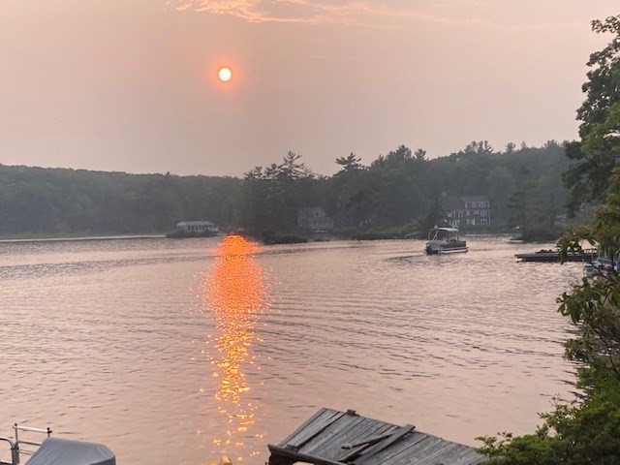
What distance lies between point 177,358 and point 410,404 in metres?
16.1

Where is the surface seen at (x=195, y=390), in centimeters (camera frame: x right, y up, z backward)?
(-538, -742, -3212)

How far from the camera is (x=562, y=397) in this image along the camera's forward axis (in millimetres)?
28516

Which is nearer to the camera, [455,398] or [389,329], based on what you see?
[455,398]

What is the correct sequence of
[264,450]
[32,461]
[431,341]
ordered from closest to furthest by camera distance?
[32,461]
[264,450]
[431,341]

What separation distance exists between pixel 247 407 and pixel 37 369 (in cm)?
1557

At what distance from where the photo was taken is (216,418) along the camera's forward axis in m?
27.7

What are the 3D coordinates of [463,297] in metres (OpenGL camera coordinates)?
(14.51, -6.18, -64.81)

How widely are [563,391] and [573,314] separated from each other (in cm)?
1830

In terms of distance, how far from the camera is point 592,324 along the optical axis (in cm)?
1374

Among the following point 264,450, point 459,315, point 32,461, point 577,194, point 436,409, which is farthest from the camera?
point 577,194

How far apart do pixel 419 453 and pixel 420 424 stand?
9446mm

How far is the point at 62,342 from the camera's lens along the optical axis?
47438 mm

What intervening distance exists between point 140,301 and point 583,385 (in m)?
57.7

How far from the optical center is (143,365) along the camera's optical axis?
125ft

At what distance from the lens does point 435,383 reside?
31922 mm

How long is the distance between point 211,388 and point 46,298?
49944 mm

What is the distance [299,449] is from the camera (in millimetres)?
18234

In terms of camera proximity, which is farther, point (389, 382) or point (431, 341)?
point (431, 341)

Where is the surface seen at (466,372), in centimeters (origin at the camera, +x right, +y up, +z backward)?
(772, -690, -3381)

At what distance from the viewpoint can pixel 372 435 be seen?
18.2 meters

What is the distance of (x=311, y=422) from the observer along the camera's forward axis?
19719 millimetres

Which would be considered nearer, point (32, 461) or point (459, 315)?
point (32, 461)
